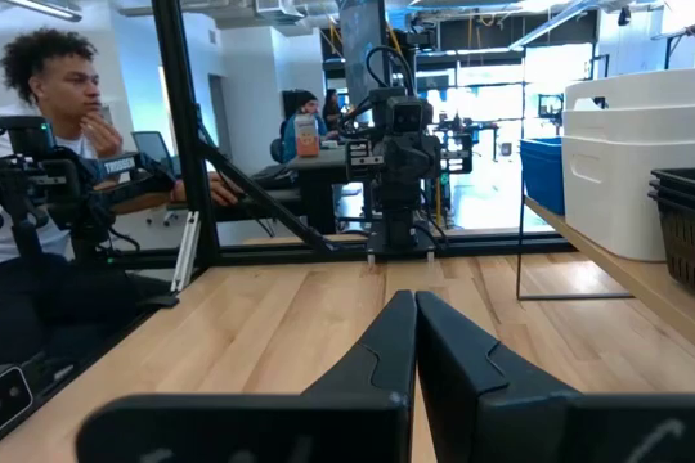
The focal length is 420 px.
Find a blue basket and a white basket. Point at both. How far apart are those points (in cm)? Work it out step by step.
Blue basket: at (541, 152), depth ≈ 44.4 cm
White basket: at (611, 214), depth ≈ 30.0 cm
Offset in the image plane ≈ 7.3 cm
Depth offset = 44.4 - 30.0 = 14.4 cm
Distance = sqrt(offset in the image plane^2 + depth offset^2) = sqrt(7.3^2 + 14.4^2) = 16.1 cm
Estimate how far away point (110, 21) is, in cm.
389.3
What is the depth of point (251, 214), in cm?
101.5
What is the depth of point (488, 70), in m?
4.17
